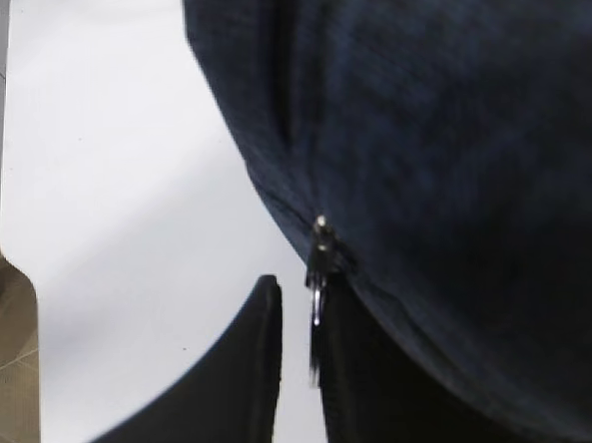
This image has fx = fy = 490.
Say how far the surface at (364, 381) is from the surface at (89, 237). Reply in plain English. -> From the surface at (364, 381) to the surface at (89, 237) it is 24 cm.
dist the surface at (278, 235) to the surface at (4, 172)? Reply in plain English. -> The distance of the surface at (278, 235) from the surface at (4, 172) is about 23 cm.
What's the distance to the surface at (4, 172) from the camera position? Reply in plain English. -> Seen from the camera, the surface at (4, 172) lies at a depth of 35 cm.
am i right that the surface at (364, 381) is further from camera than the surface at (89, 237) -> nope
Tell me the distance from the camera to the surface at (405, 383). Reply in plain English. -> Measured from the camera, the surface at (405, 383) is 7 cm away.
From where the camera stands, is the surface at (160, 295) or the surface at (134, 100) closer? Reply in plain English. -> Weighing the surface at (160, 295) against the surface at (134, 100) for camera distance, the nearer is the surface at (160, 295).
